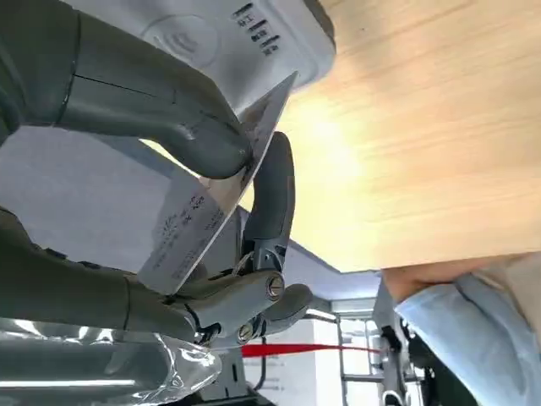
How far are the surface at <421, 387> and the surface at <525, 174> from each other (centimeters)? Approximately 168.8 cm.
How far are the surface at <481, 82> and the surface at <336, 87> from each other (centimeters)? Approximately 7.3 cm.
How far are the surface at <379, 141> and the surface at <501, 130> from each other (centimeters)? Approximately 7.3 cm.
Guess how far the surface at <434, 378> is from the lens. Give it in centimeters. Approximately 161.0 cm.
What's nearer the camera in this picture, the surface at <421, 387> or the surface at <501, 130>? The surface at <501, 130>.
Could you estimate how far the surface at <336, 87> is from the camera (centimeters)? Approximately 19.4 cm.
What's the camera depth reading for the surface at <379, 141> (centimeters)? Approximately 24.6 cm.
